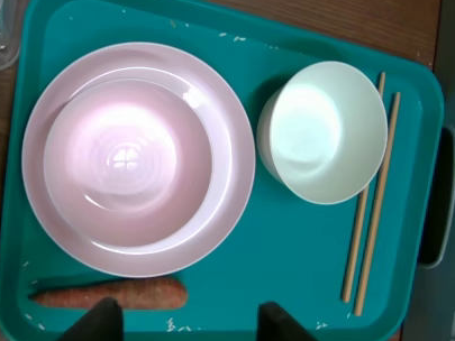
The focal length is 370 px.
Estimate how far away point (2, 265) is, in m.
0.273
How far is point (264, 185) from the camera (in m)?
0.347
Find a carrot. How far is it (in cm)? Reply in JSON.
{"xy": [158, 293], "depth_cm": 30.1}
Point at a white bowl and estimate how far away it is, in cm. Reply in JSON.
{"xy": [322, 117], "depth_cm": 35.2}
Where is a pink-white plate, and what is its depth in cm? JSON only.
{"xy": [138, 143], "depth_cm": 30.0}
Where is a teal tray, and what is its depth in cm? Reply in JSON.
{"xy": [278, 260], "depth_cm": 36.1}
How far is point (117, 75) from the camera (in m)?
0.288
